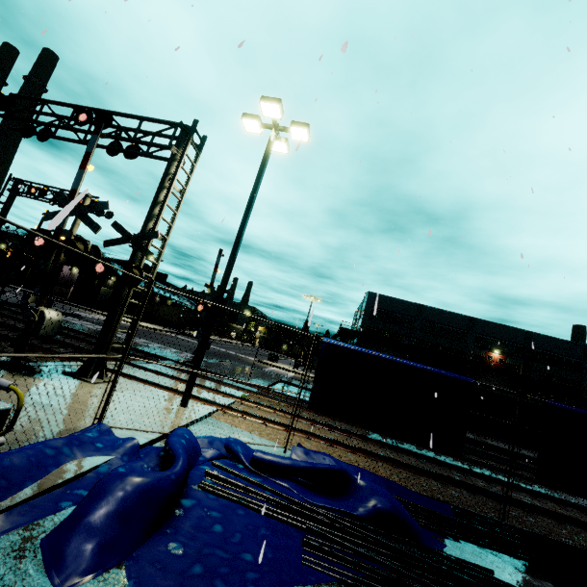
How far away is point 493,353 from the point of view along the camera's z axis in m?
47.1

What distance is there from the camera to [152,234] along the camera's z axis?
942 centimetres

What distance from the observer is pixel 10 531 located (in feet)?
10.7

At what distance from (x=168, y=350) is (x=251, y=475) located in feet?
67.1

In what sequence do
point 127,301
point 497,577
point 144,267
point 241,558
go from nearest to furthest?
point 241,558 < point 497,577 < point 127,301 < point 144,267

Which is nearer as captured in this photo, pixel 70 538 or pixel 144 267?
pixel 70 538

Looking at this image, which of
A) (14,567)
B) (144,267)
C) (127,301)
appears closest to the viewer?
(14,567)

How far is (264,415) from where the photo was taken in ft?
37.4

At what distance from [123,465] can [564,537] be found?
411 inches

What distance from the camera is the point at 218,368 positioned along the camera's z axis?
20.4 m

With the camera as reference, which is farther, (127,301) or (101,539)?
(127,301)

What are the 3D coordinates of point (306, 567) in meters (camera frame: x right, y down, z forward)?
(0.17, 3.52, 4.03)

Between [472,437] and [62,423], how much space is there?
25.8 metres

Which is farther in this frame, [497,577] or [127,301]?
[127,301]

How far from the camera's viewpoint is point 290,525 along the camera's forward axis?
4.74 meters

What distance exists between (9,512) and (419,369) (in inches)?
313

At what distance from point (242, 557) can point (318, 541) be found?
137 centimetres

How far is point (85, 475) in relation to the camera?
4.54m

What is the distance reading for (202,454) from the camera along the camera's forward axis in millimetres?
6301

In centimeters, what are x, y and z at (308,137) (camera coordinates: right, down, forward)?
(52, -550, 1070)

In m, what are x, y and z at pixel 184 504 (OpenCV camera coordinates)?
(-1.60, 3.08, 4.54)

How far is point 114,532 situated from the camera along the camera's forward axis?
3.40 meters

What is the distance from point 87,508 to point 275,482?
10.9 ft
